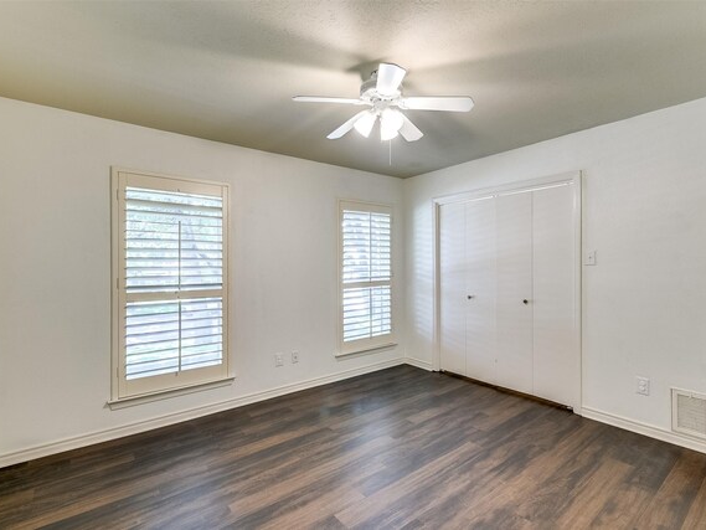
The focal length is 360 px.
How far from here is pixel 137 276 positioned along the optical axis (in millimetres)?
2697

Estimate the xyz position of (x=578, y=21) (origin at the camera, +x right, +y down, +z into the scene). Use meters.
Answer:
(1.01, -1.08, 1.57)

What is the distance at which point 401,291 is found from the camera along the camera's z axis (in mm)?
4508

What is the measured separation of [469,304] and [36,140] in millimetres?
3884

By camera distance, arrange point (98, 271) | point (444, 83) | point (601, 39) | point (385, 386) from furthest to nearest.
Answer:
point (385, 386), point (98, 271), point (444, 83), point (601, 39)

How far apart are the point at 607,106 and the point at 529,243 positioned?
4.15 ft

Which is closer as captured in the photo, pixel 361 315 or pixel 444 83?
pixel 444 83

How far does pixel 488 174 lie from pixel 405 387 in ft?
7.72

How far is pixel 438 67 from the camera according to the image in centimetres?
194

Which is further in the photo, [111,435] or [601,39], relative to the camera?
[111,435]

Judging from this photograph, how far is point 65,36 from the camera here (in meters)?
1.71

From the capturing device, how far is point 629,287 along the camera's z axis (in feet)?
8.77

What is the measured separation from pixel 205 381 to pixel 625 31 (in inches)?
140

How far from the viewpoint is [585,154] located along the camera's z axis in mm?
2919

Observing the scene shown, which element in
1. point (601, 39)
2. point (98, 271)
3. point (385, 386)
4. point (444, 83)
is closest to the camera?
point (601, 39)

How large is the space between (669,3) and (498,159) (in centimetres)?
207

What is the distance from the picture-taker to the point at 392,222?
4.41 m

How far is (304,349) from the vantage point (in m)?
3.68

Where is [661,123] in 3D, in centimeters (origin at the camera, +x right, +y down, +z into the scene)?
(221, -101, 251)

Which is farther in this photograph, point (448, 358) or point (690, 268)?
point (448, 358)

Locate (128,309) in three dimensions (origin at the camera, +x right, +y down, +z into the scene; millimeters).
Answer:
(-1655, 331, 2673)

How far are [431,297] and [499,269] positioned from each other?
92 centimetres

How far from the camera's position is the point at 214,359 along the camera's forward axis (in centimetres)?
308
